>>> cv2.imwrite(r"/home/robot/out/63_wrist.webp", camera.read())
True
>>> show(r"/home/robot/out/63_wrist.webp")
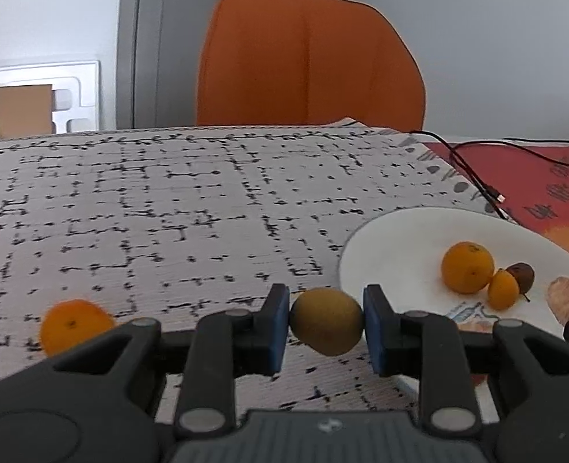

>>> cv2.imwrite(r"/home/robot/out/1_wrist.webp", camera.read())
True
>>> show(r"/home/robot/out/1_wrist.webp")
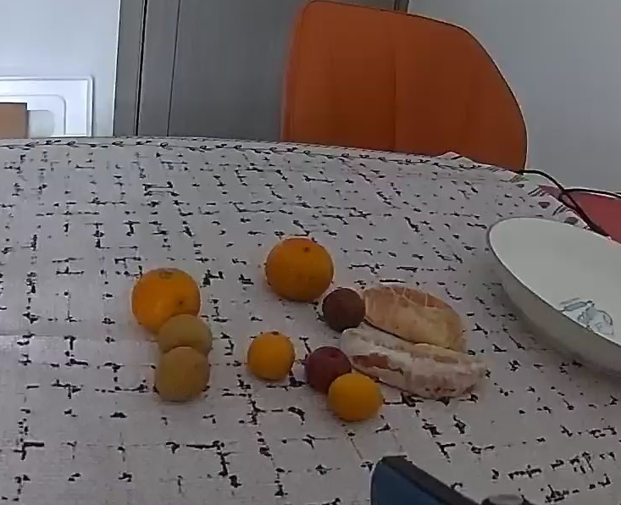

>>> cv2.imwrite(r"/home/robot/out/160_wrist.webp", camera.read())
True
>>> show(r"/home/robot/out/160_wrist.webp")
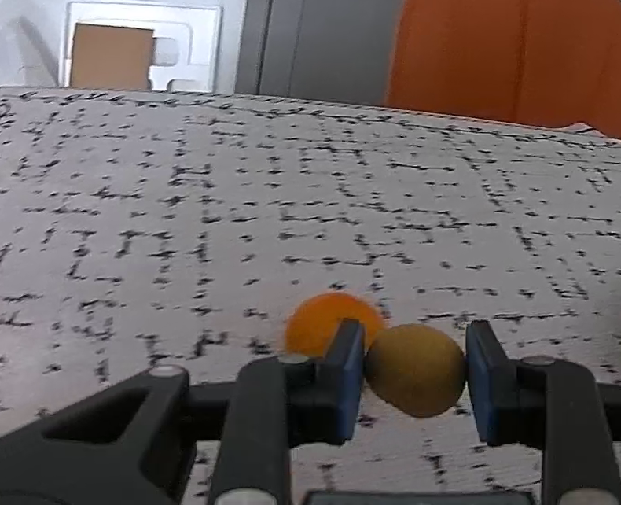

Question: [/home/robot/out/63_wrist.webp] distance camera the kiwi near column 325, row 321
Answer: The estimated depth of the kiwi near column 325, row 321 from the camera is 5.2 inches.

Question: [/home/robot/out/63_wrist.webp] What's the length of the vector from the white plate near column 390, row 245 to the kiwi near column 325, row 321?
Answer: Going straight from the white plate near column 390, row 245 to the kiwi near column 325, row 321 covers 6.6 inches.

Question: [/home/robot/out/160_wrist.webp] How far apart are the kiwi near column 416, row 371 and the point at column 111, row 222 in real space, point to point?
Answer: The segment joining the kiwi near column 416, row 371 and the point at column 111, row 222 has a length of 9.3 inches.

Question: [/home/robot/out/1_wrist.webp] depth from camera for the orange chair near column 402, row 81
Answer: The distance between the lens and the orange chair near column 402, row 81 is 40.3 inches.

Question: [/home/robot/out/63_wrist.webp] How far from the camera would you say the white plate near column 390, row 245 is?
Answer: From the lens, the white plate near column 390, row 245 is about 11.3 inches away.

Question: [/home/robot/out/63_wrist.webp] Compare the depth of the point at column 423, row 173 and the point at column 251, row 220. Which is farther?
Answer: Depth comparison of the point at column 423, row 173 and the point at column 251, row 220: the farther is the point at column 423, row 173.

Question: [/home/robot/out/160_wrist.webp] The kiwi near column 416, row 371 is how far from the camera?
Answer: From the lens, the kiwi near column 416, row 371 is about 5.1 inches away.

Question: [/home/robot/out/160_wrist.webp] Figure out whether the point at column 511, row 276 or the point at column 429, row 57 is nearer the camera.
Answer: Out of the point at column 429, row 57 and the point at column 511, row 276, closest to the camera is the point at column 511, row 276.

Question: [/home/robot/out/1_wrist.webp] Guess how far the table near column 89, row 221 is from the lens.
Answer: The distance between the lens and the table near column 89, row 221 is 17.3 inches.

